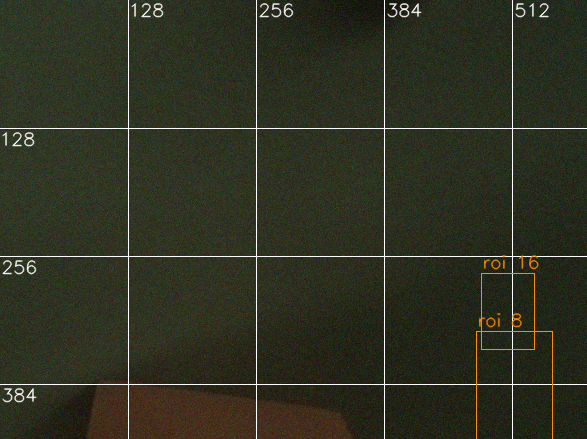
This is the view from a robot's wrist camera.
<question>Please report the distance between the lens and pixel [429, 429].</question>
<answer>The camera is 20.0 cm from pixel [429, 429].</answer>
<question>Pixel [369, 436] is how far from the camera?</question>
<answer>Roughly 19.8 cm.</answer>
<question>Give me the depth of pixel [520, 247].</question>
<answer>Estimated at 19.2 cm.</answer>
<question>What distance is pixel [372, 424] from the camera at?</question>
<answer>The camera is 19.7 cm from pixel [372, 424].</answer>
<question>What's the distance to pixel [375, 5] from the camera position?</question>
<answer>I'd estimate 17.5 cm.</answer>
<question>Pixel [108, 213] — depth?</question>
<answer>That's 17.6 cm.</answer>
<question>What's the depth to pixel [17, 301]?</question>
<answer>Somewhere near 17.7 cm.</answer>
